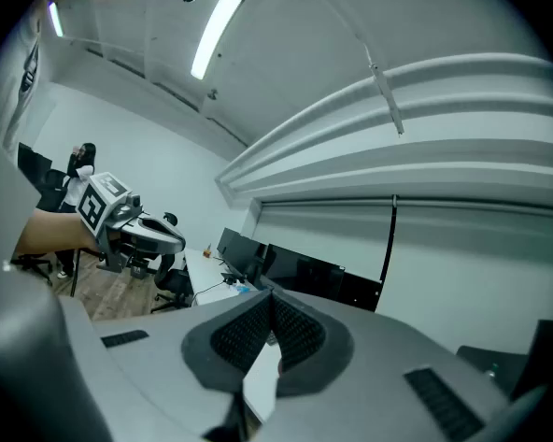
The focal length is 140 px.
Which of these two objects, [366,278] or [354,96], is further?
[366,278]

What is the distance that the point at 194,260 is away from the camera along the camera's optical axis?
57.51 inches

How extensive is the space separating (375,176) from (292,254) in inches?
30.88

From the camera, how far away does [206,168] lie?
2366 mm

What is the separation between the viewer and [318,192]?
4.194 ft

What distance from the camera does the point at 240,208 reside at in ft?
7.677

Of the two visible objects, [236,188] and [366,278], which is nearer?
[366,278]

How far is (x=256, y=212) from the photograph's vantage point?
216.8 cm

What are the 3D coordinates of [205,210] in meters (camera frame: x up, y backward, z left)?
(0.181, -2.345, 1.273)

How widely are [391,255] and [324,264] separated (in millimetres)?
524

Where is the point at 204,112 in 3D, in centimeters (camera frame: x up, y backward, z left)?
(215.3, -219.2, 143.1)

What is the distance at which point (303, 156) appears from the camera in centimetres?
135.6

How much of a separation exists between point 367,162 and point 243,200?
192.2 cm

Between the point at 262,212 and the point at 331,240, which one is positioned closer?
the point at 331,240

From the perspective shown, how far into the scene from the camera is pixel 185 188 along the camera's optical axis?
210.9 cm

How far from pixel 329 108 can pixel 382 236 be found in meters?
0.903

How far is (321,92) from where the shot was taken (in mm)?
1437

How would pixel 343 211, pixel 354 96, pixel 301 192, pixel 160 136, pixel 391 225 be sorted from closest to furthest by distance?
pixel 354 96, pixel 391 225, pixel 343 211, pixel 301 192, pixel 160 136

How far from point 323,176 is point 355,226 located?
52.9 cm

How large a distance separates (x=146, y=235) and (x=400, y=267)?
3.846 ft

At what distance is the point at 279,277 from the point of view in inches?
36.17

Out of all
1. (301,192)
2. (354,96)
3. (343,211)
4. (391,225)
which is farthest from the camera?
(301,192)

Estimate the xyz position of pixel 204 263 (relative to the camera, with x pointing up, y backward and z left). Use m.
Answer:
(-0.489, -1.490, 0.835)
